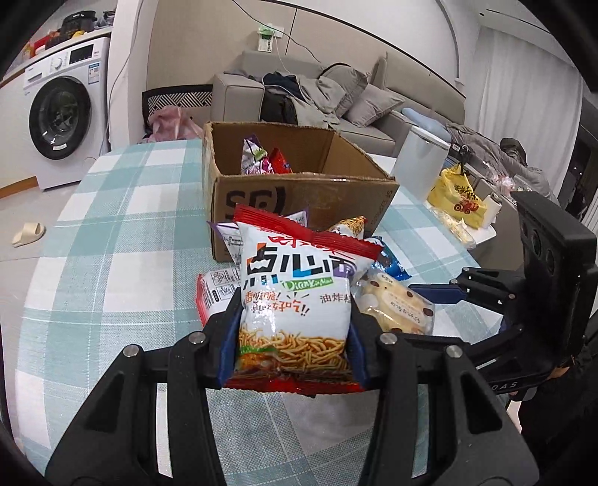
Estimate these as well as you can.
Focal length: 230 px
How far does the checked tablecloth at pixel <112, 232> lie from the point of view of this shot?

Close to 22.7 cm.

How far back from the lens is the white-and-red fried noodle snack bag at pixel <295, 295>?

Maybe 9.5 cm.

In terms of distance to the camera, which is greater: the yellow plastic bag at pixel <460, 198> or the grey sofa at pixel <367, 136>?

the grey sofa

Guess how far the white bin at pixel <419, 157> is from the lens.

About 56.8 cm.

